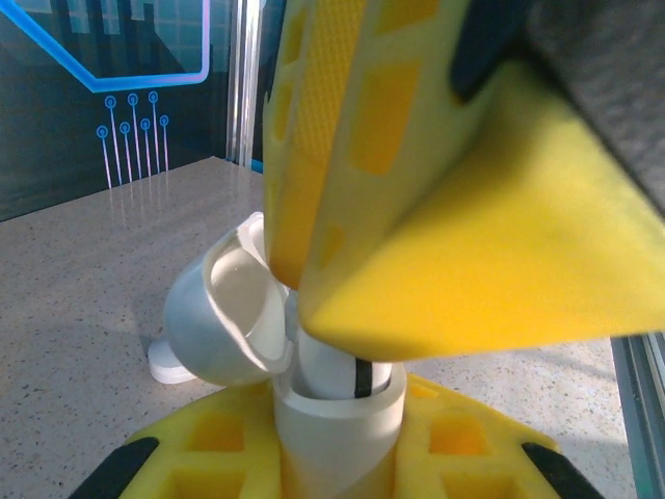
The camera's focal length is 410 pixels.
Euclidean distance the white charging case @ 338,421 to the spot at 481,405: 3 cm
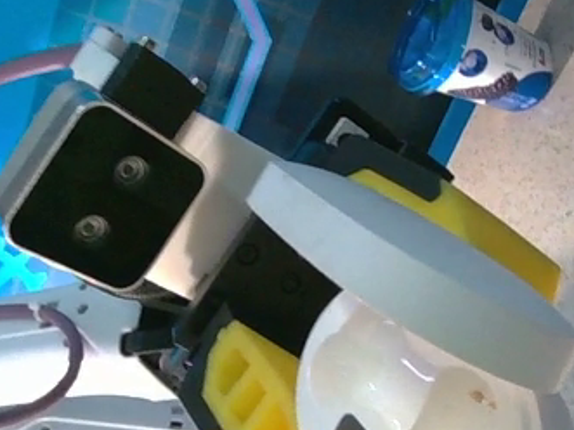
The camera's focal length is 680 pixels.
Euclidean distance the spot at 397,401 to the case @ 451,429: 1 cm
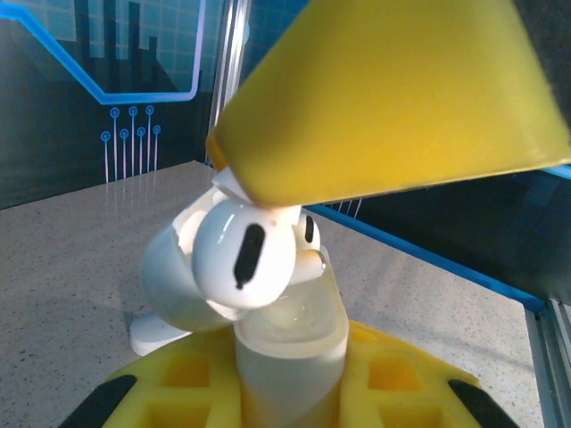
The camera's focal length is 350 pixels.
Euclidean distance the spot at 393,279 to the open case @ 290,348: 52 cm
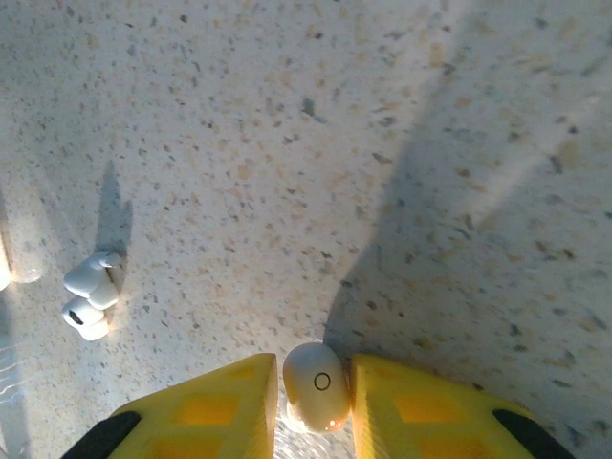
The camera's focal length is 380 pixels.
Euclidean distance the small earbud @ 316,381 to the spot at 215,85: 8 cm
